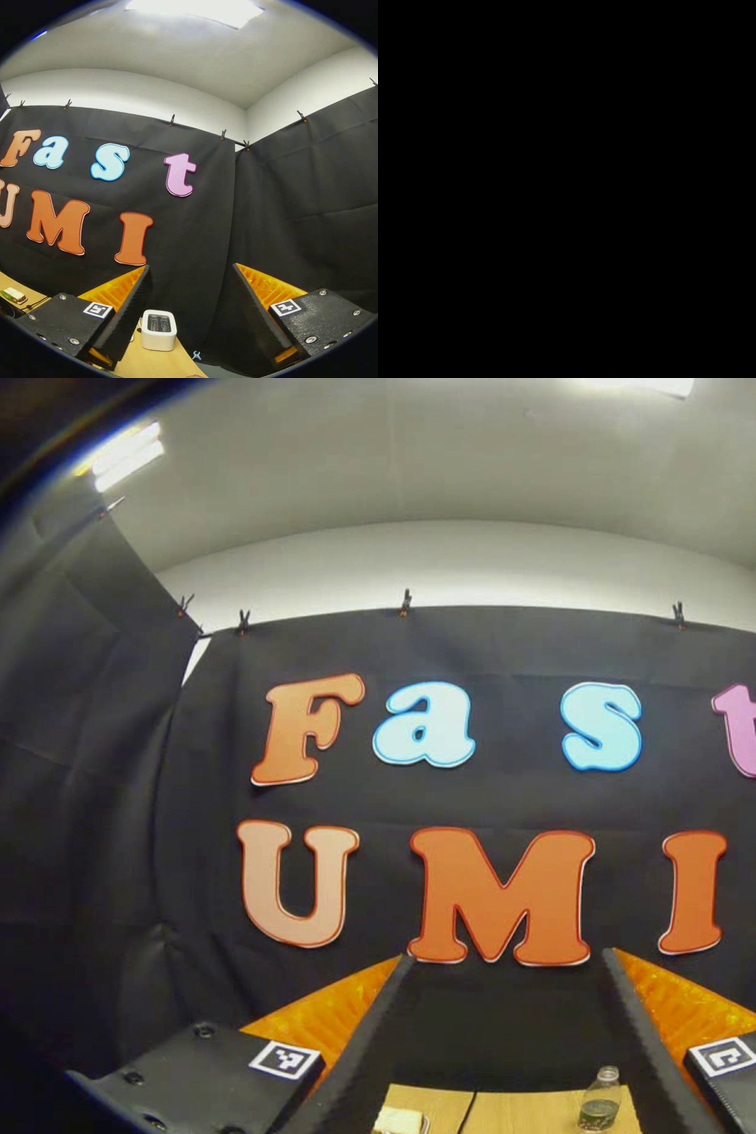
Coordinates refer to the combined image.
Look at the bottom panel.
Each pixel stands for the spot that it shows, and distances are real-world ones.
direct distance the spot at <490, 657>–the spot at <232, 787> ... 65.4 cm
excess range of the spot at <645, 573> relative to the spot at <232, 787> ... 65.3 cm
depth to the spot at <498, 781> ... 67.9 cm
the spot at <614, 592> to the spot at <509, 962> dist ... 189.1 cm
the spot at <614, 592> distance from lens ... 152.3 cm
